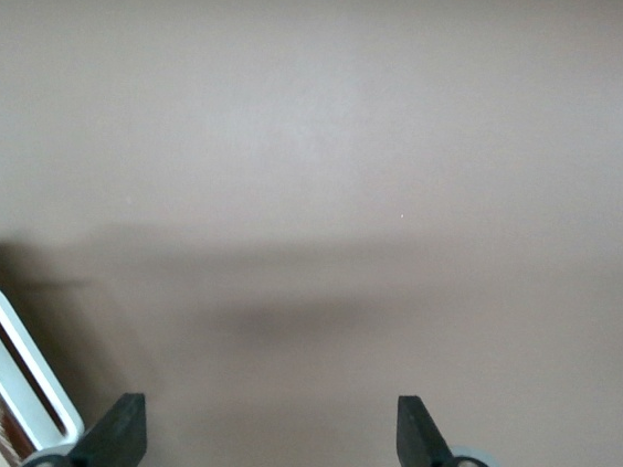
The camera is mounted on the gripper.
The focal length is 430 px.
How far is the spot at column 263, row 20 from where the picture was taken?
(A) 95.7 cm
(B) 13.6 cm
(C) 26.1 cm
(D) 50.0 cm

D

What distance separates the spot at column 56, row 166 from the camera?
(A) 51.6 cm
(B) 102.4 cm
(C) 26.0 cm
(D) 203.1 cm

A

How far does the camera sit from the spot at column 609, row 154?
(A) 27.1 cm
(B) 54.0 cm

B

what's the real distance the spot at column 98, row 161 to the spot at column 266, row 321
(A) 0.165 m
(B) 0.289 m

B

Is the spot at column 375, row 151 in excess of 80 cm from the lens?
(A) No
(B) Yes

A

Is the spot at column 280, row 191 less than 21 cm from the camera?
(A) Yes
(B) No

B

